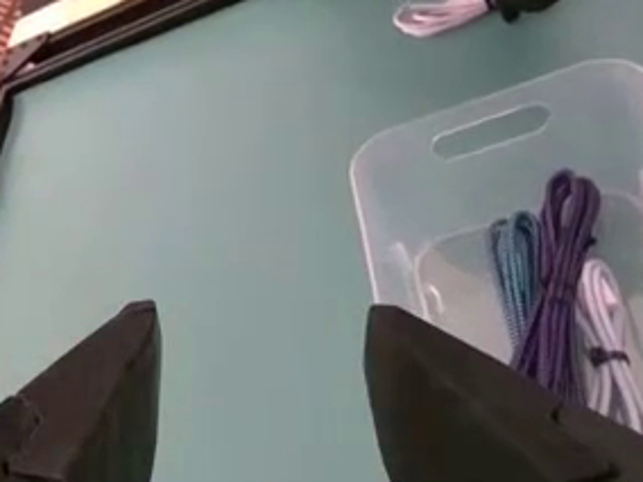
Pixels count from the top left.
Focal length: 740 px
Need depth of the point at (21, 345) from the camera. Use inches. 20.8 in.
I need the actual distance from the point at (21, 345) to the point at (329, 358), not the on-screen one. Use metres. Approximately 0.253 m.
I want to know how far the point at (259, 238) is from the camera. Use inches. It's 19.5 in away.
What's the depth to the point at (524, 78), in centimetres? That's 49.2 cm.
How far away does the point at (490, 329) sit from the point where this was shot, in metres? About 0.389 m from the camera.
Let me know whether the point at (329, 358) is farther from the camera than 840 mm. No.
